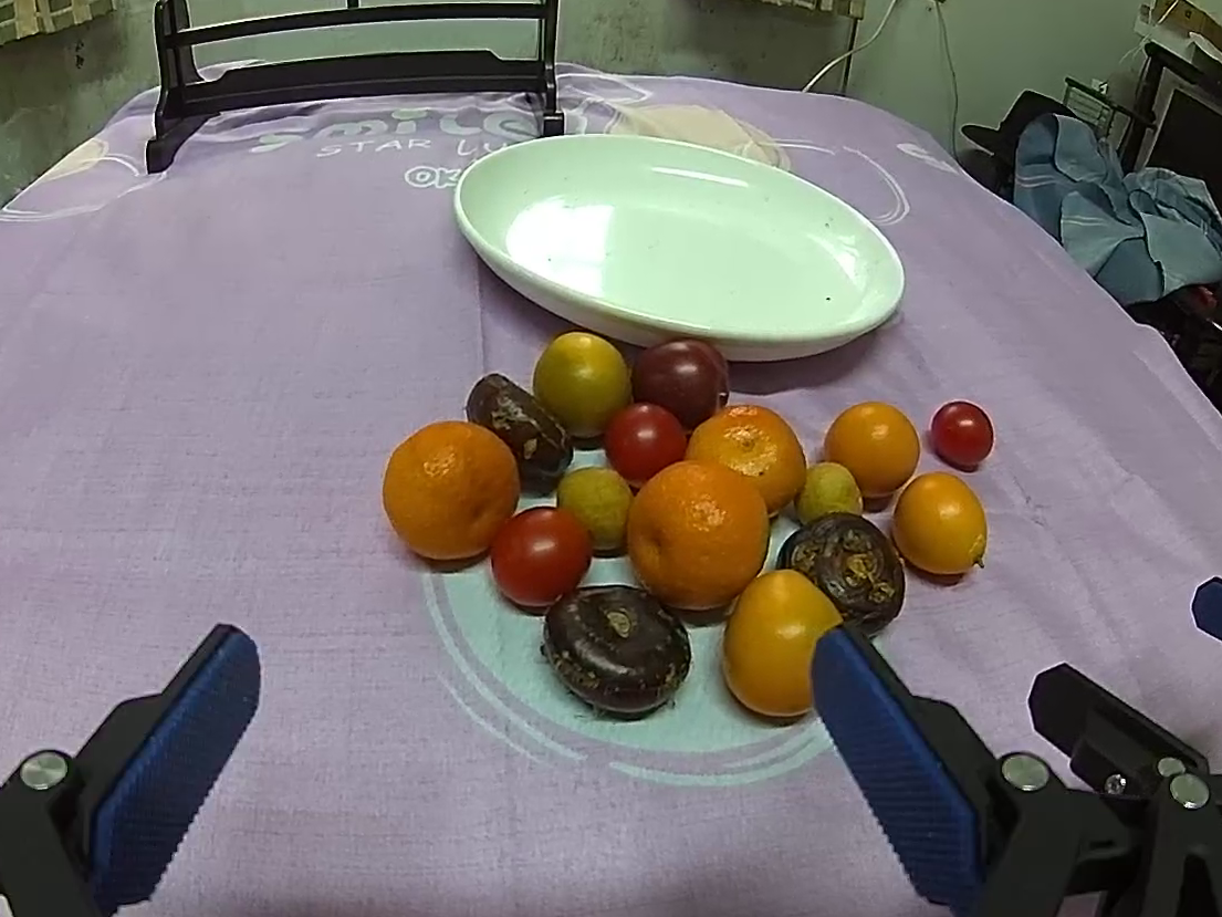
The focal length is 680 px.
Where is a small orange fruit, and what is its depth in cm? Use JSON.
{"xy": [450, 488], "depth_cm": 19.8}
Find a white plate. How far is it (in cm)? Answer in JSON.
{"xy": [640, 239], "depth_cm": 38.0}
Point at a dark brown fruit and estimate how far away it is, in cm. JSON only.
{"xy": [616, 643], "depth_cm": 17.5}
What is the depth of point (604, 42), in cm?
106.4
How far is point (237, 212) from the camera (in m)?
0.395
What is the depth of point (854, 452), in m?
0.233
